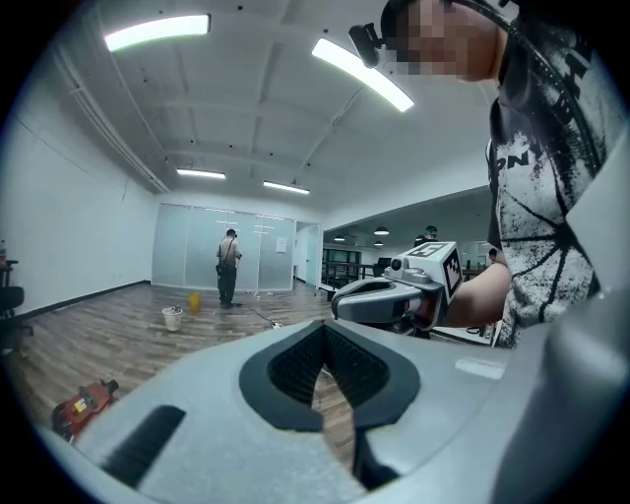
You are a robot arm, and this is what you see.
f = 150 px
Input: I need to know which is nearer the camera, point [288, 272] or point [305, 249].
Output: point [288, 272]
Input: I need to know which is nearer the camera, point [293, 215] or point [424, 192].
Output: point [424, 192]
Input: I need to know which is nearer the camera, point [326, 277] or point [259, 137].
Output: point [259, 137]
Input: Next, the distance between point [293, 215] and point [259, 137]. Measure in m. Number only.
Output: 2.73
